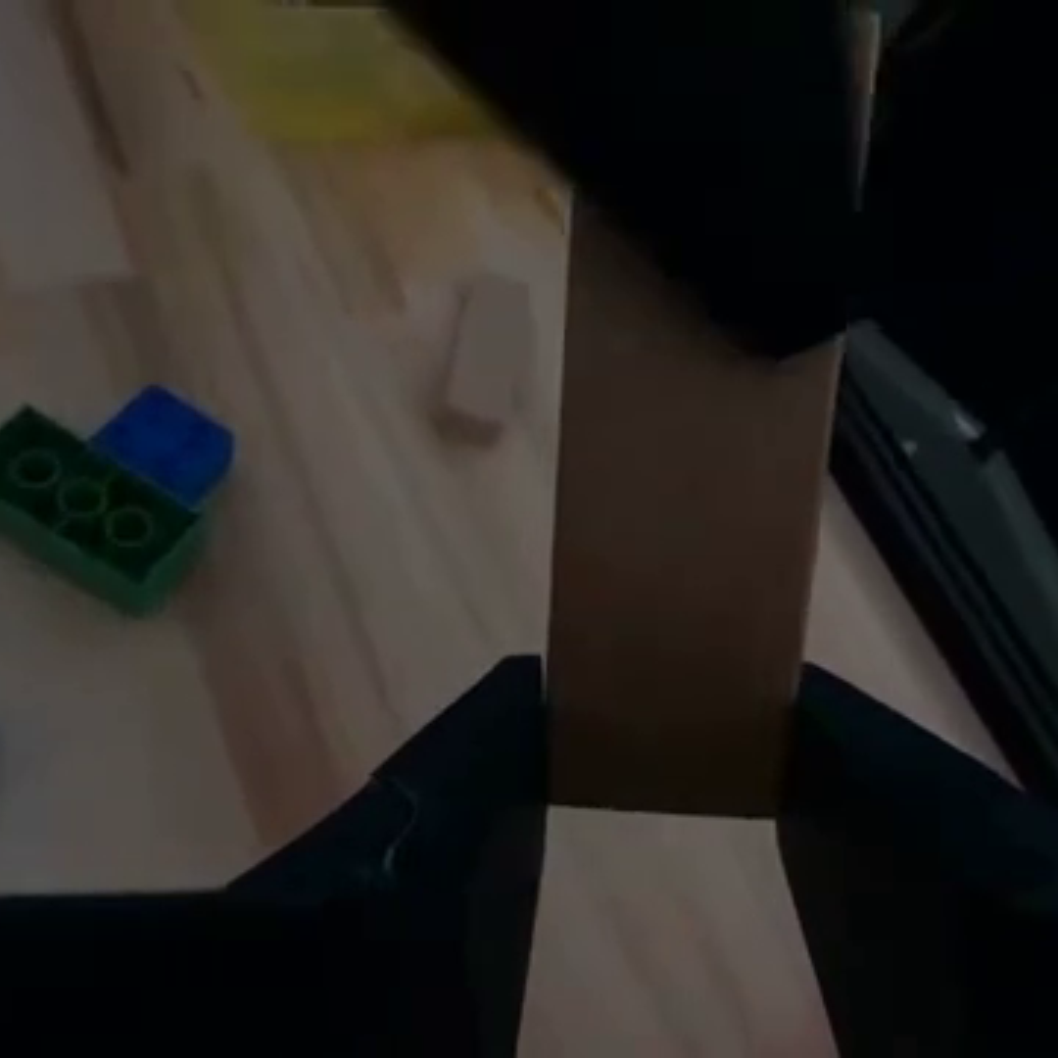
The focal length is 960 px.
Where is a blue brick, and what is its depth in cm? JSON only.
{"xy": [163, 439], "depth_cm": 30.1}
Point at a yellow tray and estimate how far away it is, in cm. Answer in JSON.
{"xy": [324, 74], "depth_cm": 38.8}
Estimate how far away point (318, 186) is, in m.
0.40
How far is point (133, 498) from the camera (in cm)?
29.0
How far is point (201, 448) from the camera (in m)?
0.30
